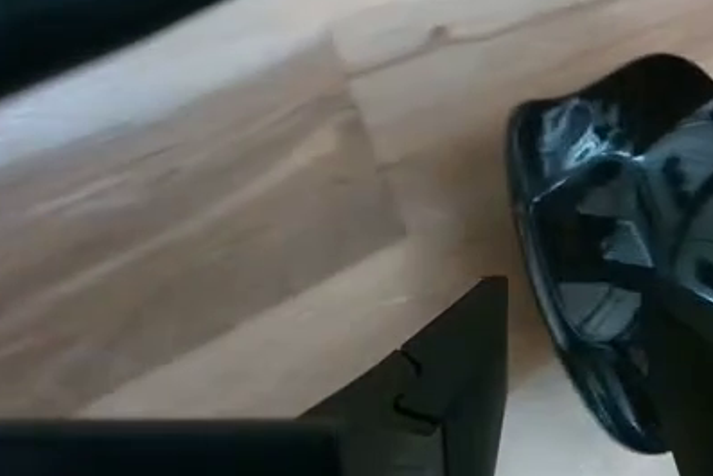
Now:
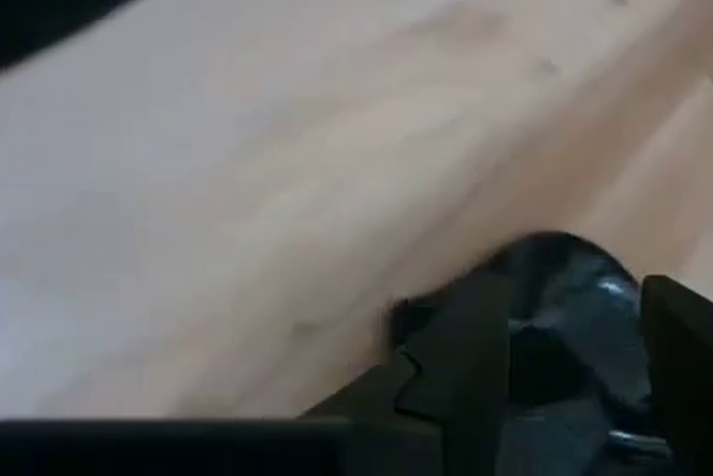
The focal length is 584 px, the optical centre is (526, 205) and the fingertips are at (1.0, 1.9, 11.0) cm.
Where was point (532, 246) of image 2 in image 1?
[666, 66]
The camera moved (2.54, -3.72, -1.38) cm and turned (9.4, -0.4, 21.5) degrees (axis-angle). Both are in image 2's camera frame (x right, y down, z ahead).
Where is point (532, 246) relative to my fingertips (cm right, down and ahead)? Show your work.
Same point in image 1: (666, 66)
Lens distortion: small
Without the rotation = (666, 66) rotated by (-9.4, 0.4, -21.5) degrees = (624, 121)
Parallax in y = 121 − 246 = -125 px
Pixels from centre = 121 − 205 = -84 px
Depth = (focal length × move down − pixels from centre × move ahead) ÷ parallax = (584 × (-3.72) − (-84) × (-1.38)) ÷ (-125) = (-2172.48 − 115.92) ÷ (-125) = -2288.4 ÷ (-125) = 18.3 cm
Right of the camera = (x − centre x) × depth ÷ focal length = (532 − 526) × 18.3 ÷ 584 = 0.2 cm
Down from the camera = (y − centre y) × depth ÷ focal length = (246 − 205) × 18.3 ÷ 584 = 1.3 cm
Offset = (right, down, depth) − fingertips = (0.2, 1.3, 18.3) − (1.0, 1.9, 11.0) = (-0.8, -0.6, 7.3) cm
Between the fingers? no
